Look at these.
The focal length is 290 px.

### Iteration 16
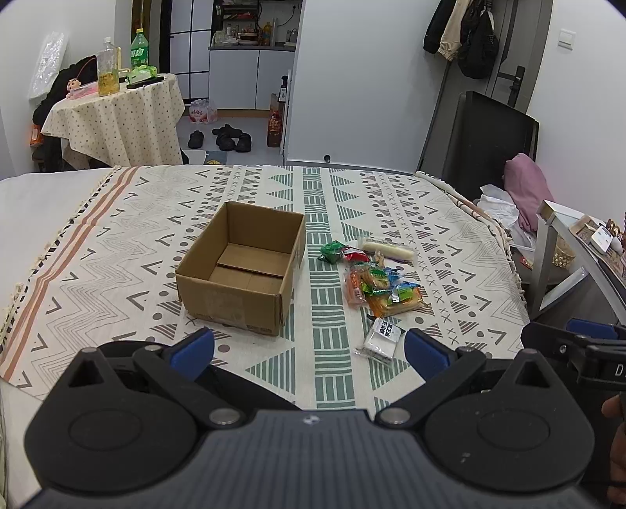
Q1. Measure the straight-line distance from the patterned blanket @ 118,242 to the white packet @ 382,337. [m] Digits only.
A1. 0.557


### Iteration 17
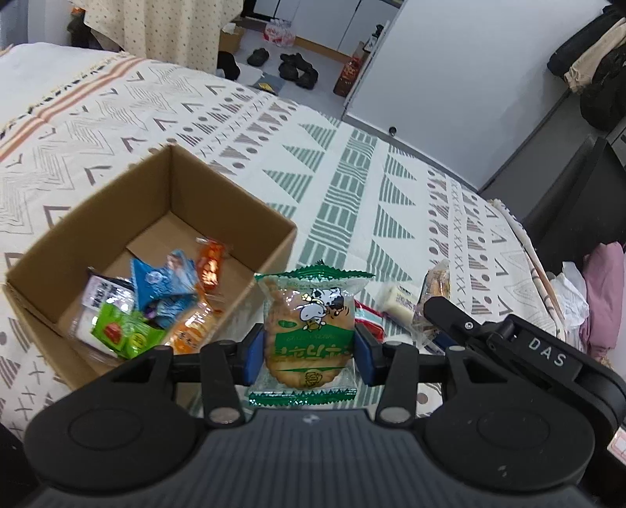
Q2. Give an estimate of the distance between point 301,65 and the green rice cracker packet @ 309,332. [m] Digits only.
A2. 1.952

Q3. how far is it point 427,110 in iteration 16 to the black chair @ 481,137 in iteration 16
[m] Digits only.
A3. 0.962

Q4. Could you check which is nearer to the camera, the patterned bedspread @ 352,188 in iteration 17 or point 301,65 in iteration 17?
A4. patterned bedspread @ 352,188 in iteration 17

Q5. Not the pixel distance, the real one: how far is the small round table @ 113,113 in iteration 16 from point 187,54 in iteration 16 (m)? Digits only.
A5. 2.546

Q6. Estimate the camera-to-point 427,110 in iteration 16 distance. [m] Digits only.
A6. 1.556

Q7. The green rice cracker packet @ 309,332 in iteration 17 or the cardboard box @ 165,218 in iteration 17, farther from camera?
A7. cardboard box

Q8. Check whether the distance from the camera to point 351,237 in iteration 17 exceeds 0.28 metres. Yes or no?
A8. Yes

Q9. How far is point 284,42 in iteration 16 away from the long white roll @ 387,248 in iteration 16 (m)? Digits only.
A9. 2.933

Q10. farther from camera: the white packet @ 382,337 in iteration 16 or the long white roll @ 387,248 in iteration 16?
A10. long white roll

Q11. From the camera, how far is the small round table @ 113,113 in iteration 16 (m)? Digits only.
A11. 0.714

